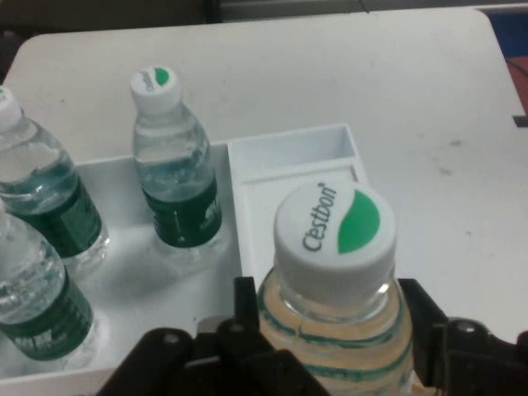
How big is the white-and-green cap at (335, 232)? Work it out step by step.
Actual size ≈ 3.3 cm
Endpoints: (335, 182), (335, 305)
Size in the image = 305 − 182 = 123 px
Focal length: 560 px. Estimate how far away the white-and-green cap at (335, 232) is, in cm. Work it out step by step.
Distance = focal length × actual size ÷ size in the image = 560 × 3.3 ÷ 123 = 15.0 cm
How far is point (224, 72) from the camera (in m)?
0.663
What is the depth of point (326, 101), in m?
0.611
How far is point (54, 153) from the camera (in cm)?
41.8
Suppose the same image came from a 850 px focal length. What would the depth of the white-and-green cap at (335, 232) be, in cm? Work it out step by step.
Distance = focal length × actual size ÷ size in the image = 850 × 3.3 ÷ 123 = 22.8 cm
